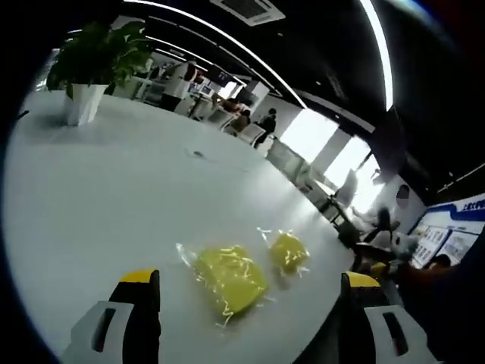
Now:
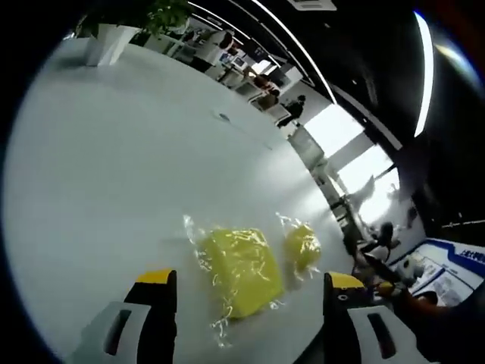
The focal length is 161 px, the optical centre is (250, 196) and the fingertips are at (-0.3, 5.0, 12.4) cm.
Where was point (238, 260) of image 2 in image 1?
[223, 270]
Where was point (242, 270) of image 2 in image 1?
[227, 277]
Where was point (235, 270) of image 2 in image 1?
[221, 278]
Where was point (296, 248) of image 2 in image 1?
[281, 254]
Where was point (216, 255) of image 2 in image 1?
[205, 269]
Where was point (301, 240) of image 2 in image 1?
[284, 247]
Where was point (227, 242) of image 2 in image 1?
[213, 258]
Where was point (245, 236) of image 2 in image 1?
[228, 251]
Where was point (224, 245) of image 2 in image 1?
[211, 260]
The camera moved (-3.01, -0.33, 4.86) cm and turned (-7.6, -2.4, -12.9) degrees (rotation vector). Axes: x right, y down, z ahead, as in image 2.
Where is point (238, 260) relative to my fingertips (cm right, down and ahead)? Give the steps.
Match in image 1: (223, 270)
Lens distortion: too large to triangulate
Depth by eye: about 14.2 cm
Right of the camera: about -1.2 cm
Down from the camera: about 6.0 cm
From the fingertips = (right, down, depth) - fingertips = (-1.2, 6.0, 14.2) - (-0.3, 5.0, 12.4) = (-0.9, 1.0, 1.8) cm
Between the fingers? no
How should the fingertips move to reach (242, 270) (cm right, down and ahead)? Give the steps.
Match in image 1: (227, 277)
Lens distortion: too large to triangulate
Depth by eye: about 13.8 cm
Right of the camera: about -0.8 cm
Down from the camera: about 6.8 cm
From the fingertips = (right, down, depth) - fingertips = (-0.8, 6.8, 13.8) - (-0.3, 5.0, 12.4) = (-0.5, 1.8, 1.4) cm
Between the fingers? maybe
